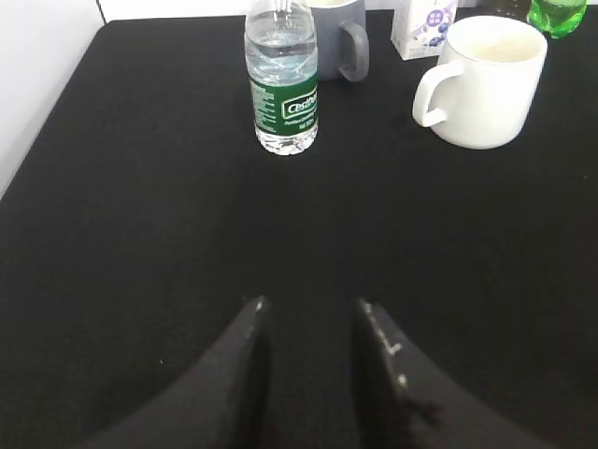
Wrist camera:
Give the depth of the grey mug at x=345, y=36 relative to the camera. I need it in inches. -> Depth: 18.0 in.
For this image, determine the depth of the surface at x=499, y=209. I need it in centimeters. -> Close to 37.0 cm.
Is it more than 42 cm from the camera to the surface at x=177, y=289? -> No.
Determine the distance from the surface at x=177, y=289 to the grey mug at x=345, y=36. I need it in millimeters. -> My estimate is 294 mm.
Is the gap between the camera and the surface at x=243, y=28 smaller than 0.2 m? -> No.
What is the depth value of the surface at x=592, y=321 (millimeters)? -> I'd estimate 301 mm.
